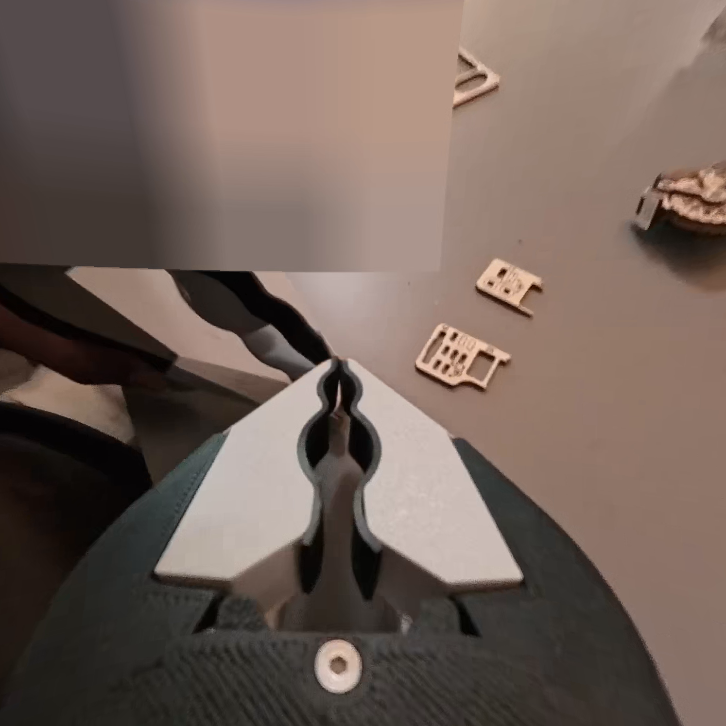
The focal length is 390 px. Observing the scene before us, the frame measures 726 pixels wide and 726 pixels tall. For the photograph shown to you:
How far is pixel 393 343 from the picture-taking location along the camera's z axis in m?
0.202

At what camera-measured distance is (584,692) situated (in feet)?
0.162

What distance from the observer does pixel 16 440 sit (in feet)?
0.591

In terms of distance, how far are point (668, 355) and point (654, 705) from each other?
18.8 centimetres

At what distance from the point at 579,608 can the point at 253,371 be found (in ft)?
0.399

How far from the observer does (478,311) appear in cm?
21.0

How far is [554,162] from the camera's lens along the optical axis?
262 mm

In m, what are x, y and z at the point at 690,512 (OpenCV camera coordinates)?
(0.132, 0.062, 0.162)

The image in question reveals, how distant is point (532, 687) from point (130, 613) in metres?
0.056

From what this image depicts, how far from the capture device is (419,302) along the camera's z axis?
21.4cm

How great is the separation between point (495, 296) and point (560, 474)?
0.311 feet

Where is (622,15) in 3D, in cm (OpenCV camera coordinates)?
(19.5, -26.0, 33.5)

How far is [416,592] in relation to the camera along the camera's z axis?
6.5 centimetres

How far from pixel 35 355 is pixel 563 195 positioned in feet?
0.926

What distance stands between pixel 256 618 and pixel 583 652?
47 mm

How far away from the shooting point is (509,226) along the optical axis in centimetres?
23.8

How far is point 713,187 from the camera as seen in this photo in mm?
217

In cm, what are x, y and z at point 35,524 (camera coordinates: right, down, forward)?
(-13.4, 6.7, 14.7)
